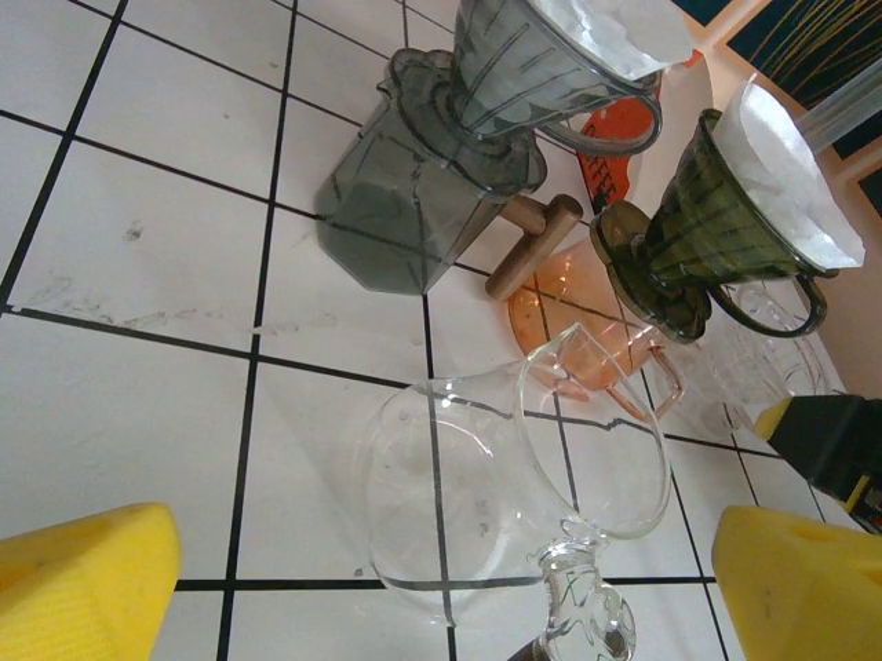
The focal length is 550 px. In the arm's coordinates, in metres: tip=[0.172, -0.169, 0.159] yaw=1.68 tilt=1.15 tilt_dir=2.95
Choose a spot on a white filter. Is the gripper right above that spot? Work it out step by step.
White filter: pixel (791, 207)
Where the gripper would land: (215, 620)
Offset right in the picture: about 0.157 m
Offset up in the picture: about 0.149 m
Picture right, in the arm's axes = (cos(yaw), sin(yaw)) = (cos(1.68), sin(1.68)) = (-0.109, 0.994)
Picture up, in the arm's axes = (-sin(yaw), cos(yaw)) = (-0.994, -0.109)
Move = offset right * picture right + offset up * picture up = 0.157 * (-0.109, 0.994) + 0.149 * (-0.994, -0.109) = (-0.165, 0.140) m
New position = tip + move = (0.172, -0.169) + (-0.165, 0.140) = (0.007, -0.029) m
Distance to move = sqrt((-0.165)^2 + 0.140^2) = 0.216 m
Lined up (within 0.02 m)? 0.216 >= 0.02, so no
